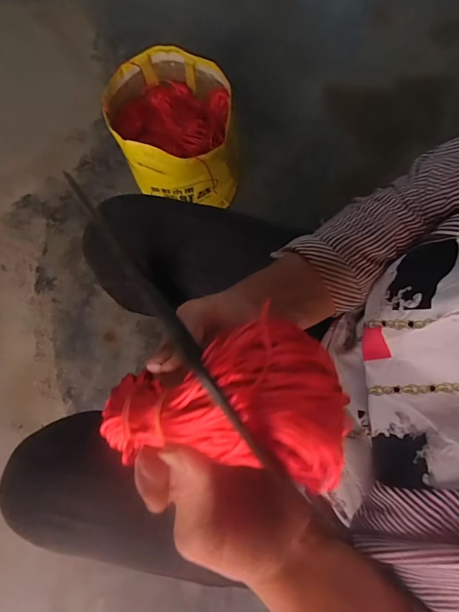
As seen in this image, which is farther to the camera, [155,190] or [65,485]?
[155,190]

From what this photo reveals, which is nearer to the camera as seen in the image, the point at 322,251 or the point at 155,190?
the point at 322,251

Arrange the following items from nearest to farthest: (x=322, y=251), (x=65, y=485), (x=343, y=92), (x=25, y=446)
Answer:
(x=322, y=251) < (x=65, y=485) < (x=25, y=446) < (x=343, y=92)

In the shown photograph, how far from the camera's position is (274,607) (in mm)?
239

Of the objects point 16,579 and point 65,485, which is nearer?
point 65,485

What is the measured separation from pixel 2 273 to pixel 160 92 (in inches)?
21.36

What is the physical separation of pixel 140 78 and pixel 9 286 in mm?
544

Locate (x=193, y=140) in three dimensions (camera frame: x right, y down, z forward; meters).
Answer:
(-0.067, -0.308, 0.727)

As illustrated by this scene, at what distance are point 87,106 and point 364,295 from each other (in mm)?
999

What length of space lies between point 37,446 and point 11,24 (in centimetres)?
111.4

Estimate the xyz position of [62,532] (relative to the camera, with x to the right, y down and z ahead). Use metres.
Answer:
(-0.165, 0.223, 0.387)

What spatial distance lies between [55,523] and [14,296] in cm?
65.4

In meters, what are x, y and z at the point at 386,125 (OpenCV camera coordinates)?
(0.380, -0.436, 0.947)

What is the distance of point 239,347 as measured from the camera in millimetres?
205

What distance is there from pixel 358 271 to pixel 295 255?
0.058 metres

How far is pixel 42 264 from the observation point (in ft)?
3.000

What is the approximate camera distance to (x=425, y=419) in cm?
29.1

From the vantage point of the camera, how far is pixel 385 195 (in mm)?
365

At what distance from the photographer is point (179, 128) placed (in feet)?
2.411

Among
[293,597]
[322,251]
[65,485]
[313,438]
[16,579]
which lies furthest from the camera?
[16,579]

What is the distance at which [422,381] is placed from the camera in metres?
0.305

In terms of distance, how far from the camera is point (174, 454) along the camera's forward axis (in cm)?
20.6

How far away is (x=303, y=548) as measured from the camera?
245 millimetres
